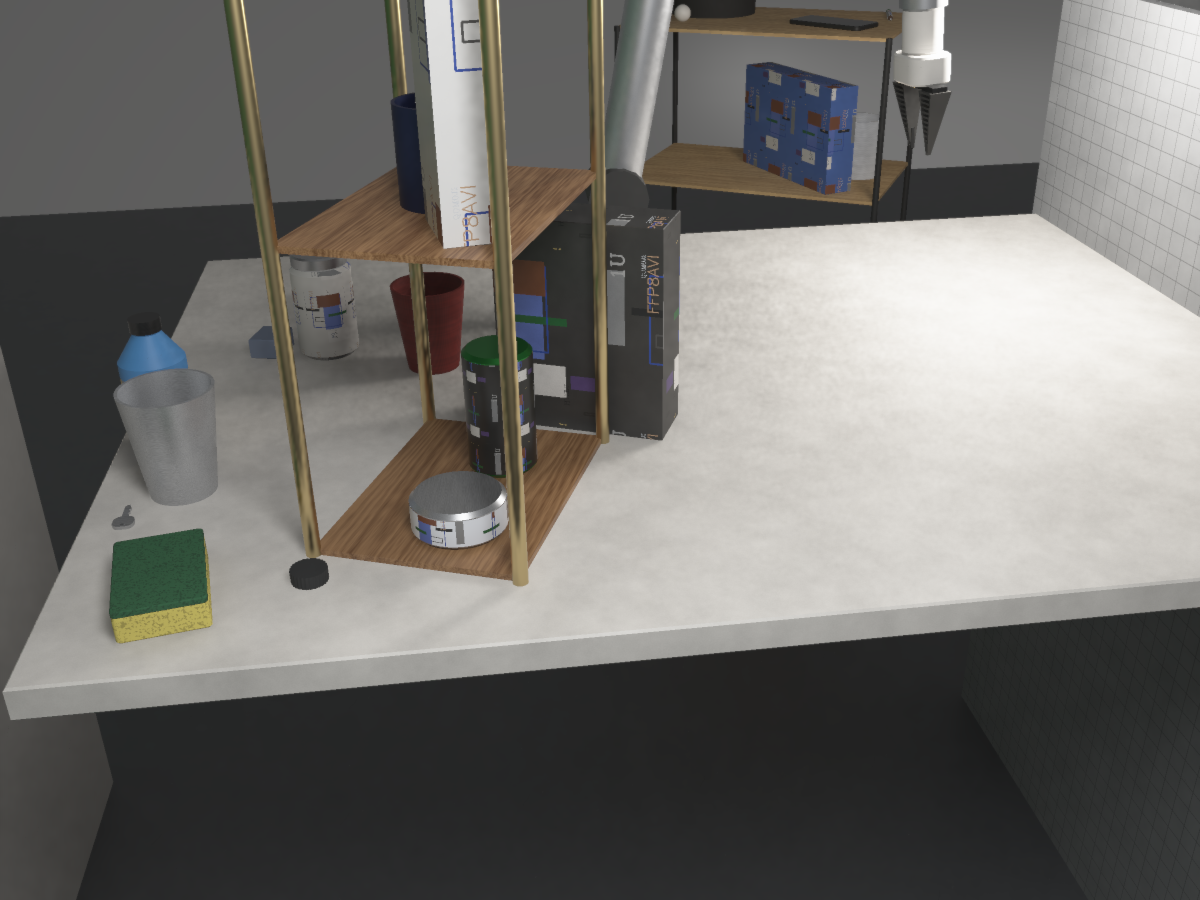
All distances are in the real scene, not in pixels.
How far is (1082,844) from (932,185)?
415.5cm

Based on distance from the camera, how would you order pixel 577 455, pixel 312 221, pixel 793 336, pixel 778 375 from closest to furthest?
pixel 312 221, pixel 577 455, pixel 778 375, pixel 793 336

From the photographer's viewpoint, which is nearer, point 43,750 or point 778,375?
point 778,375

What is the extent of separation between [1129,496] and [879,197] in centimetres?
127.3

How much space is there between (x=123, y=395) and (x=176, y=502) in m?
0.11

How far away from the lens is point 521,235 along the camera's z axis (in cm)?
94.3

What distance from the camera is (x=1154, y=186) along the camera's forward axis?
1.59m

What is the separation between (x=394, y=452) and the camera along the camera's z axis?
122.5 centimetres

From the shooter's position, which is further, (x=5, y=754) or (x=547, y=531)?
(x=5, y=754)

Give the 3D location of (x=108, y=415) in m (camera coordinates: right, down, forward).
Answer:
(-1.418, -0.100, 3.547)

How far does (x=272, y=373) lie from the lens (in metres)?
1.41

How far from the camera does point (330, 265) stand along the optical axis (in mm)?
1388

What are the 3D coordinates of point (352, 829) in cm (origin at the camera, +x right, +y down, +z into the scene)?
(-41.7, 63.9, 207.1)

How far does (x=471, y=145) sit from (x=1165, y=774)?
4.374 ft

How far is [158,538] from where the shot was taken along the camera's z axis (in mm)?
1028

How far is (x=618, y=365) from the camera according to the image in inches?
47.79

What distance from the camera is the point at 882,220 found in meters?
5.11
